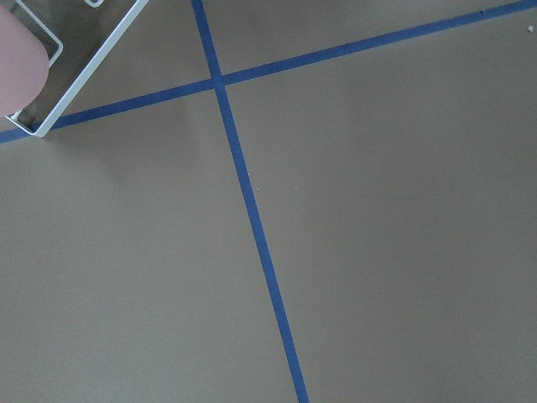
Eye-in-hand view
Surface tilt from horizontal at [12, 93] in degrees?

76°.

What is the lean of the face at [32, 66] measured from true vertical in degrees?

10°.

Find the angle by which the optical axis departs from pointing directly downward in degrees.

3°.

